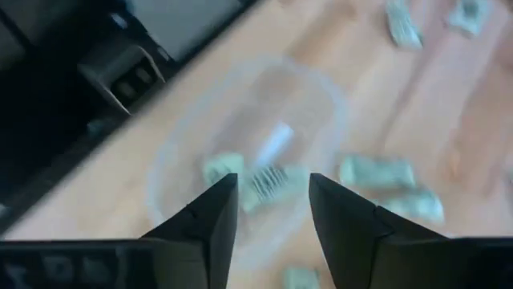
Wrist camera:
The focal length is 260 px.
Quick one: fingertip distance to the white packet located at column 274, row 184? Reply in plain English.
=> 81 millimetres, roughly.
